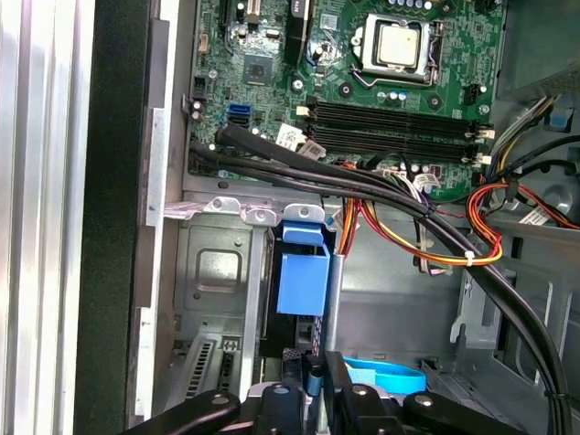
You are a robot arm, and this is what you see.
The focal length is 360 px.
Measured from the camera, the motherboard at (362, 80) is 0.288 metres away.
Measured from the camera, the metal drive cage at (217, 272) is 0.304 metres away.
Measured from the camera, pixel (470, 415) is 0.096 metres away.
Measured from the camera, pixel (94, 223) is 0.128 metres away.
Measured from the camera, the dark strip at (286, 319) is 0.160 metres away.
